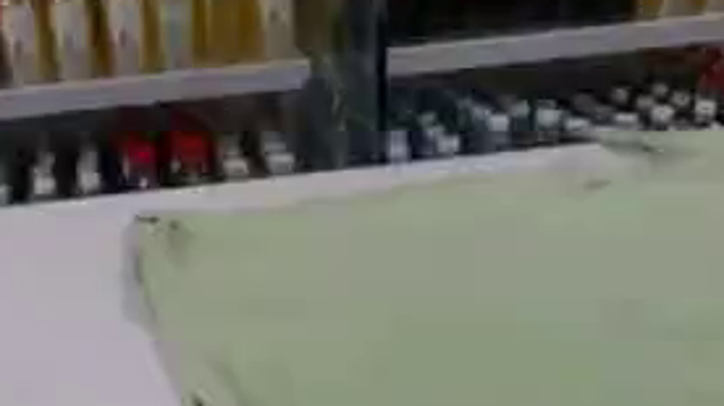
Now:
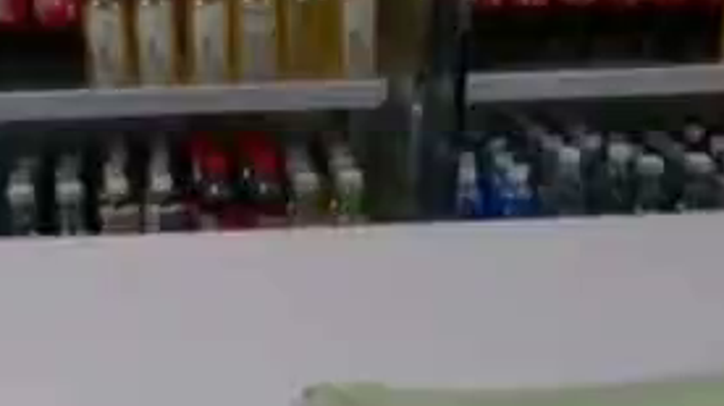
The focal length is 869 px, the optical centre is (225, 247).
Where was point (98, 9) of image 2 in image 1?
[10, 6]
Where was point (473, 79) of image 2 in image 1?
[393, 53]
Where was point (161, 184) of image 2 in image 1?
[89, 182]
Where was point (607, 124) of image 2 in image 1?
[534, 92]
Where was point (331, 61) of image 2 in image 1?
[251, 44]
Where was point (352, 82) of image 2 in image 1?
[275, 64]
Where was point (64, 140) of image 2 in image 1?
out of view
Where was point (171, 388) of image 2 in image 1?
[54, 353]
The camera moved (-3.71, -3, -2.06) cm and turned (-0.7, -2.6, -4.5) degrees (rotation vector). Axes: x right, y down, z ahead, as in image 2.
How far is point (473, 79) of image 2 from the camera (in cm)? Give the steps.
In image 1: (393, 53)
Lens distortion: small
Corrected for the turn = (393, 53) rotated by (0.7, 2.6, 4.5) degrees = (450, 55)
Disparity in y = 55 − 79 = -24 px
Pixels from centre = 55 − 247 = -192 px
Depth = (focal length × move down − pixels from centre × move ahead) / disparity = (869 × (-3) − (-192) × (-2.06)) / (-24) = (-2607 − 395.52) / (-24) = -3002.52 / (-24) = 125.1 cm
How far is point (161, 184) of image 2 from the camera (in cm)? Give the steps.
In image 1: (89, 182)
Lens distortion: small
Corrected for the turn = (89, 182) rotated by (0.7, 2.6, 4.5) degrees = (135, 163)
Disparity in x = 135 − 161 = -26 px
Pixels from centre = 135 − 225 = -90 px
Depth = (focal length × move right − pixels from centre × move ahead) / disparity = (869 × (-3.71) − (-90) × (-2.06)) / (-26) = (-3223.99 − 185.4) / (-26) = -3409.39 / (-26) = 131.1 cm
